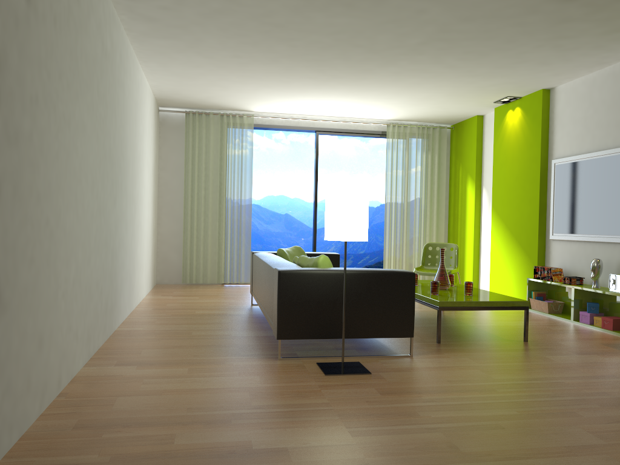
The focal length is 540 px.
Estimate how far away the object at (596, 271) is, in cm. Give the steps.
Edges: (597, 258), (594, 288)
Real size ≈ 30.7 cm
Size in the image = √((597 - 594)² + (288 - 258)²) = 30 px
Depth = focal length · real size / size in the image = 540 · 30.7 / 30 = 552.6 cm
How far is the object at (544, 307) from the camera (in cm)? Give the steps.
Edges: (530, 304), (563, 307)
Real size ≈ 37.7 cm
Size in the image = √((563 - 530)² + (307 - 304)²) = 33 px
Depth = focal length · real size / size in the image = 540 · 37.7 / 33 = 616.9 cm
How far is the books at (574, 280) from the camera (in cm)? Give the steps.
Edges: (562, 280), (583, 281)
Real size ≈ 22.3 cm
Size in the image = √((583 - 562)² + (281 - 280)²) = 21 px
Depth = focal length · real size / size in the image = 540 · 22.3 / 21 = 573.4 cm
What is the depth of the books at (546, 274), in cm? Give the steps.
Edges: (533, 272), (563, 275)
Real size ≈ 33.9 cm
Size in the image = √((563 - 533)² + (275 - 272)²) = 30 px
Depth = focal length · real size / size in the image = 540 · 33.9 / 30 = 610.2 cm
